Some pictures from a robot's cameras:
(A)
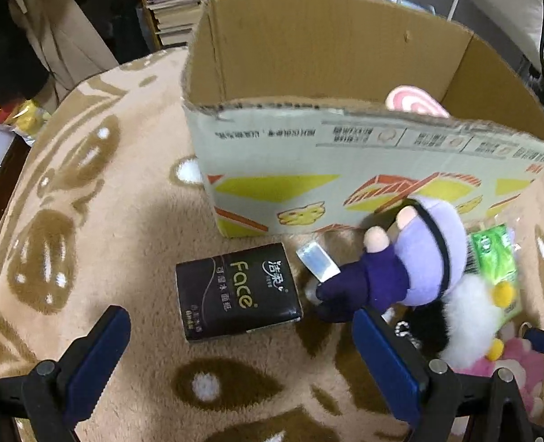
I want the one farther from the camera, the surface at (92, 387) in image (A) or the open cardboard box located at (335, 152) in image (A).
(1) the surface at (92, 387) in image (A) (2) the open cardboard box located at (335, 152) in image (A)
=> 2
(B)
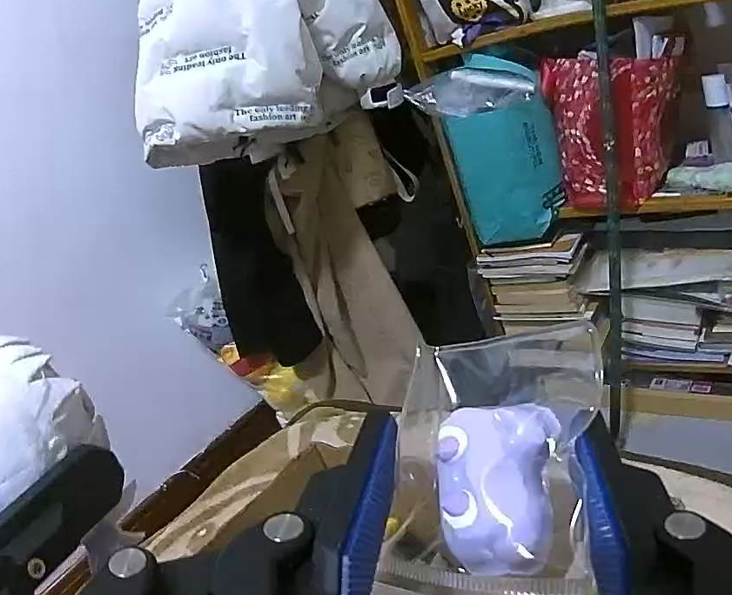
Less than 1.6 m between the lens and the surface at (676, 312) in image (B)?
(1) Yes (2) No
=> 1
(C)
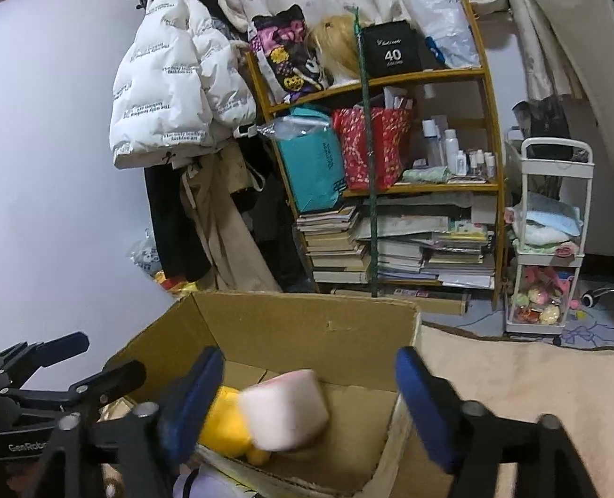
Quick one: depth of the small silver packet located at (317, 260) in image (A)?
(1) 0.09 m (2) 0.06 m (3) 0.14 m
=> 3
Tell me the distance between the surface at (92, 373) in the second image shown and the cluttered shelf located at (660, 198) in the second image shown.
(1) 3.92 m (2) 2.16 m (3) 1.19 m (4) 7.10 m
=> 3
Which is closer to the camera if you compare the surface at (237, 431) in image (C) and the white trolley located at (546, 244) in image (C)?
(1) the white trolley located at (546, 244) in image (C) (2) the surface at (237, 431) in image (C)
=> 2
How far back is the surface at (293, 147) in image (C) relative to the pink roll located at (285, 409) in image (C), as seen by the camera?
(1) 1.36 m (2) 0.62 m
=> 2
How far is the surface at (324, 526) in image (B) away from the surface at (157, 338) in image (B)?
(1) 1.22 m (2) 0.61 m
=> 1
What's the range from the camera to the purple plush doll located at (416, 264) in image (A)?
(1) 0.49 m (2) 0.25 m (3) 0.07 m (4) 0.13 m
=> 4
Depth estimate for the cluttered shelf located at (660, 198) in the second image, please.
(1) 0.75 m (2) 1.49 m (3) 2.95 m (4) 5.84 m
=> 1
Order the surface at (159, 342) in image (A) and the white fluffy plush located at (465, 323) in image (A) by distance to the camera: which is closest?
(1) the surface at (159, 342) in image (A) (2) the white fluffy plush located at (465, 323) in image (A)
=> 2
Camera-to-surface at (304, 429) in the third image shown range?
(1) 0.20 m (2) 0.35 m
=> 1
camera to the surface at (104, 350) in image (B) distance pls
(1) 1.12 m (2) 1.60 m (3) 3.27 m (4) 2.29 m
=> 1
